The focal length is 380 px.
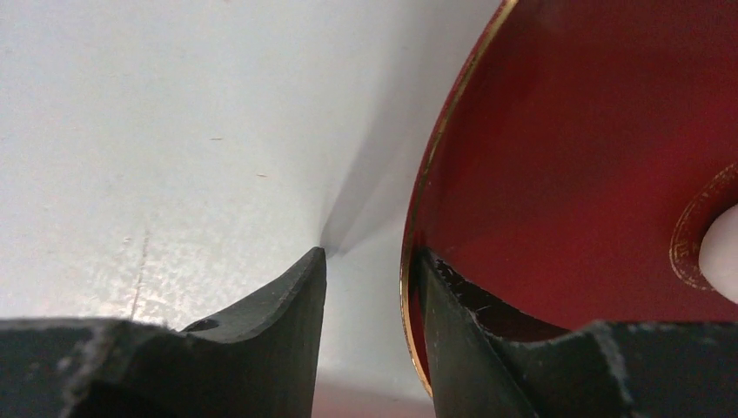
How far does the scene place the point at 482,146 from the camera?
0.408ft

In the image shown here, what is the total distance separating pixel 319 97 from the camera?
0.123m

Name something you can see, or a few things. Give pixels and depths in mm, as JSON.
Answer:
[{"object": "round red plate", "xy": [566, 157], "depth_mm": 127}]

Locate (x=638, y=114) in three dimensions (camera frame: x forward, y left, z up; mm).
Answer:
(122, -88, 32)

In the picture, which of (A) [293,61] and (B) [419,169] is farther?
(B) [419,169]

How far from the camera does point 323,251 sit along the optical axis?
0.461 ft

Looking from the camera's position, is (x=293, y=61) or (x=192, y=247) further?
(x=192, y=247)

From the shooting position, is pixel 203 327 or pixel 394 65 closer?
pixel 203 327

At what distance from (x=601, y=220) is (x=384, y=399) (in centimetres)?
13.9

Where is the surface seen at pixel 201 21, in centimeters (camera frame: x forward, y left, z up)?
(11.1, 5.1, 5.6)

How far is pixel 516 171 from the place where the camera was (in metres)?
0.129

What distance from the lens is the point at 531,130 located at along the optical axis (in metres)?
0.123

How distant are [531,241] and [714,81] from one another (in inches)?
3.02

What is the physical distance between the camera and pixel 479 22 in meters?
0.116

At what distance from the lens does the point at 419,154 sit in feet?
0.444

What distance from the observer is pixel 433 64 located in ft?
0.397

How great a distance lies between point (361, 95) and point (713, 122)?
0.391 feet
